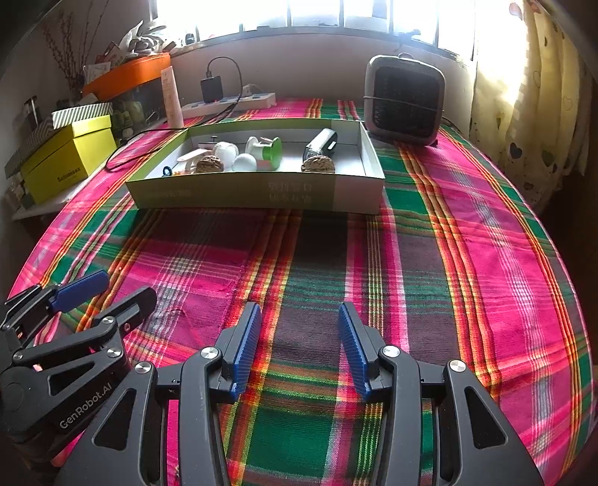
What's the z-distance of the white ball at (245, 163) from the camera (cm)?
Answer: approx. 20.8 centimeters
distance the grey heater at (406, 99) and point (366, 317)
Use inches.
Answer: approx. 11.5 inches
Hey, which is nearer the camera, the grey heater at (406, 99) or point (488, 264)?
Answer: point (488, 264)
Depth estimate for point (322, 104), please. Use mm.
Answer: approx. 448 millimeters
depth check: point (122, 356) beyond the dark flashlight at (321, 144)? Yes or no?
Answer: no
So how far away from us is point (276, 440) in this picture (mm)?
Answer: approx. 81 millimeters
